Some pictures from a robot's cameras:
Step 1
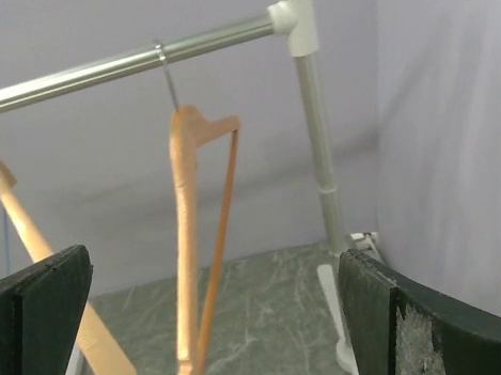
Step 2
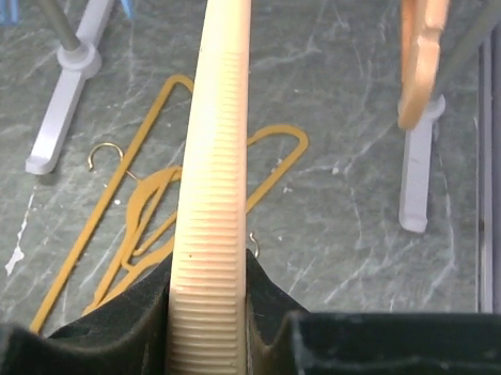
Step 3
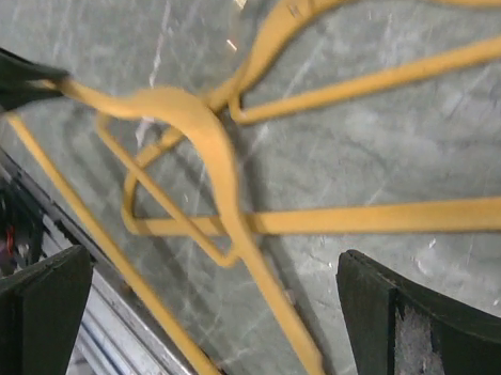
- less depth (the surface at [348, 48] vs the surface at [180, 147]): The surface at [348, 48]
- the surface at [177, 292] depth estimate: 29.9 cm
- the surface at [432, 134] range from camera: 18.3 cm
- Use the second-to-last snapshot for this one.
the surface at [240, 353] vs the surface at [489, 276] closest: The surface at [240, 353]
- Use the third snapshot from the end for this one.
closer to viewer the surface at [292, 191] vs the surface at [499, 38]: The surface at [499, 38]
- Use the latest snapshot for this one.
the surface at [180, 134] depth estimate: 29.3 cm
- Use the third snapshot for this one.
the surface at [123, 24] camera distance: 34.6 cm
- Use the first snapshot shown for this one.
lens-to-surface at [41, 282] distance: 10.7 cm
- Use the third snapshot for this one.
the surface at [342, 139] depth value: 21.2 cm
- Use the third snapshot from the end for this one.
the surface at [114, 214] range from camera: 79.1 cm
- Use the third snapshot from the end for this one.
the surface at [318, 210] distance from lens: 86.5 cm
